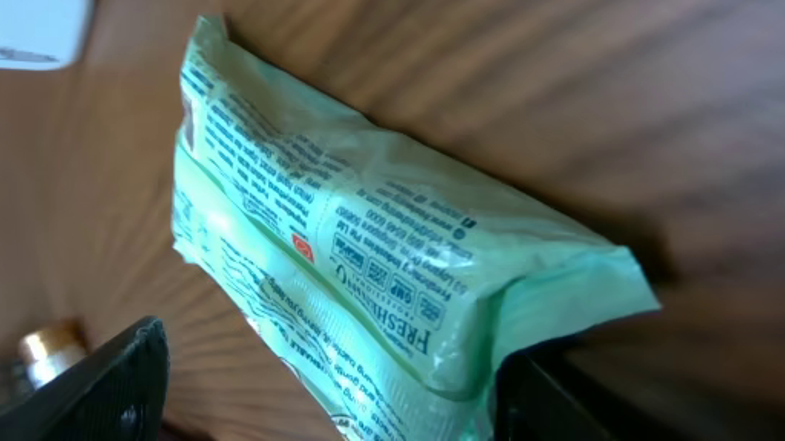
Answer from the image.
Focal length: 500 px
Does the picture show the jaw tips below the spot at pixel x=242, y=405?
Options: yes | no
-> no
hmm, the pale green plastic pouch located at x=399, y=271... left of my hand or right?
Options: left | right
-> right
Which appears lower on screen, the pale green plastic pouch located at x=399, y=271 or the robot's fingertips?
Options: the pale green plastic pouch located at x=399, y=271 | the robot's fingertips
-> the robot's fingertips
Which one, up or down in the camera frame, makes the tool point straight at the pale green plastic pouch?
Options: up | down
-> up
